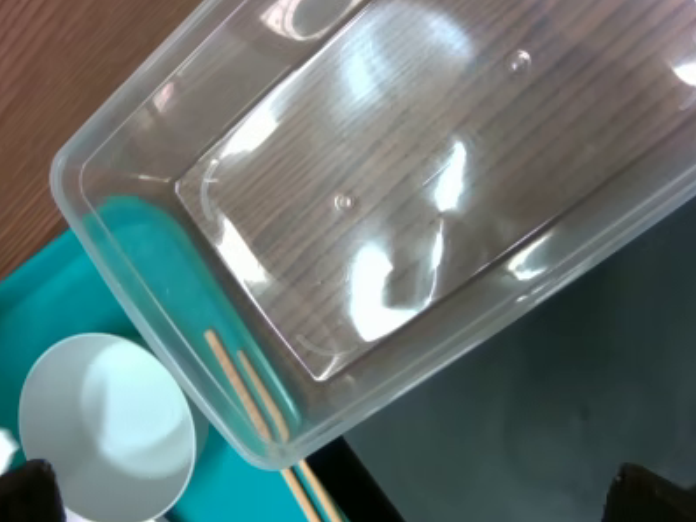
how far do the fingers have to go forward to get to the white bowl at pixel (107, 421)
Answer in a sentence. The approach depth from the fingertips to the white bowl at pixel (107, 421) is about 241 mm.
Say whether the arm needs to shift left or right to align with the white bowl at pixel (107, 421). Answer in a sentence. Aligning the TCP with the white bowl at pixel (107, 421) requires a shift to the left.
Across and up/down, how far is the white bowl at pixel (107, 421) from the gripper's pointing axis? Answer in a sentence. The in-plane displacement from the gripper axis to the white bowl at pixel (107, 421) amounts to 153 mm to the left and 174 mm down.
